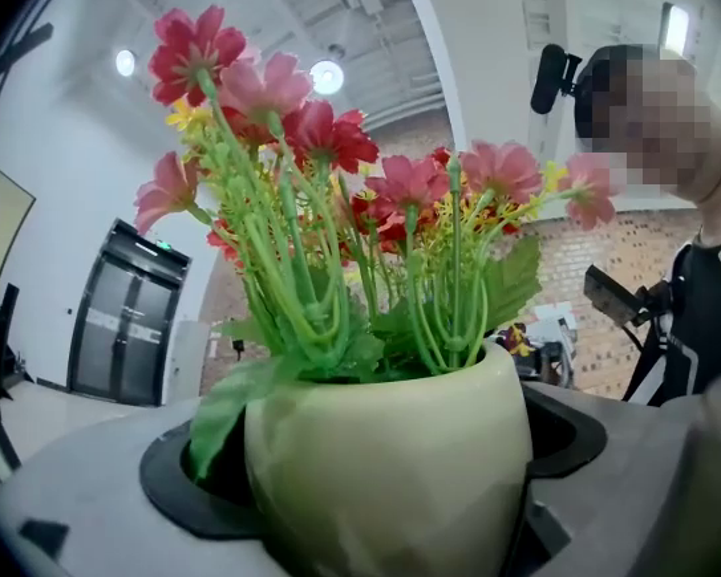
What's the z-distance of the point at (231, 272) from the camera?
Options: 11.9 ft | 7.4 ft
11.9 ft
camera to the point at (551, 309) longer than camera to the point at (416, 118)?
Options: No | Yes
No
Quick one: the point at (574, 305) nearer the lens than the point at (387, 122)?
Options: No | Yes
Yes
